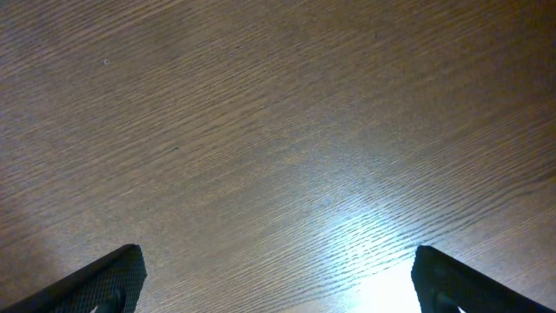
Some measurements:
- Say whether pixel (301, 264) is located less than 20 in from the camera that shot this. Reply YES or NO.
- YES.
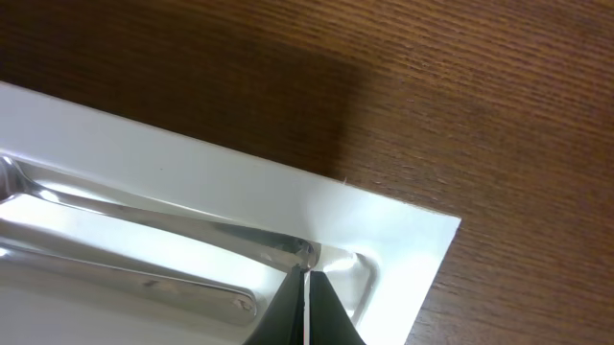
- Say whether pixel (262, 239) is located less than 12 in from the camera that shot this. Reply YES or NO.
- YES.
